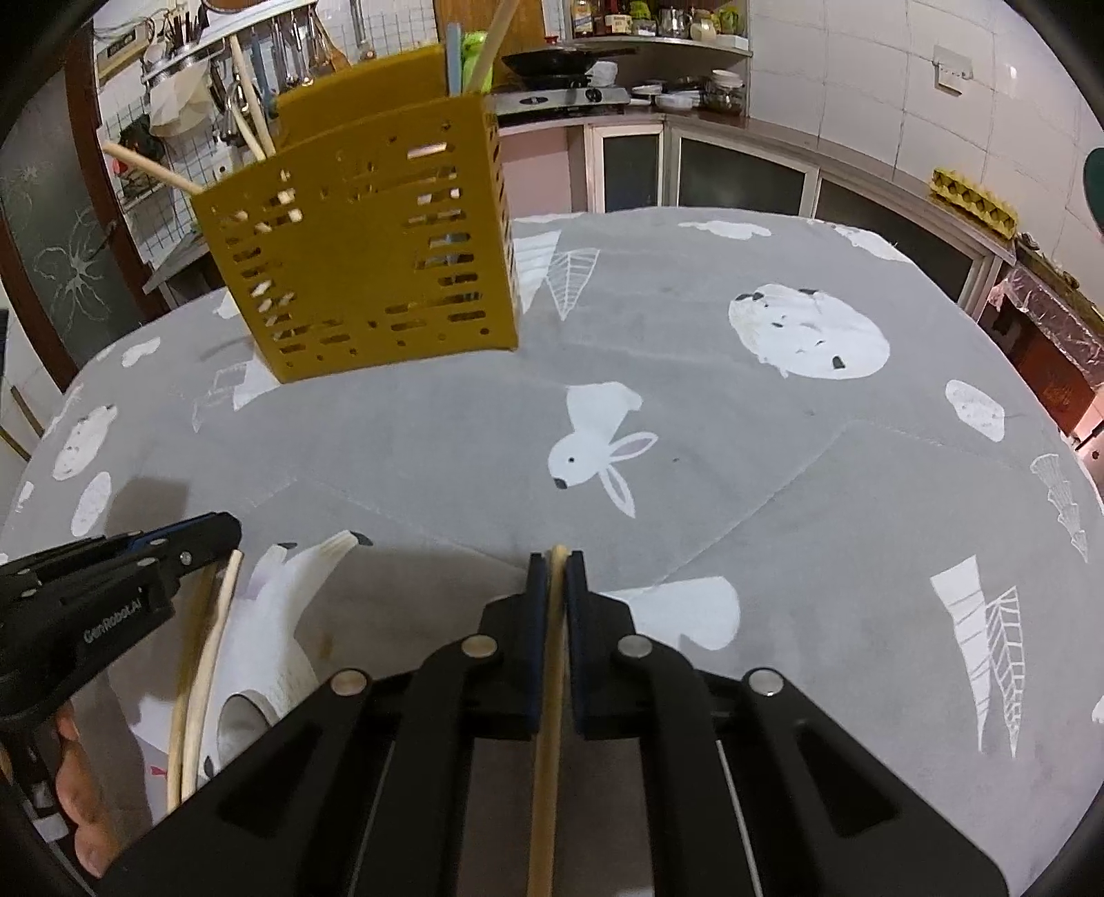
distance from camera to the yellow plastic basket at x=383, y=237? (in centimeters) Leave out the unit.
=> 16.3
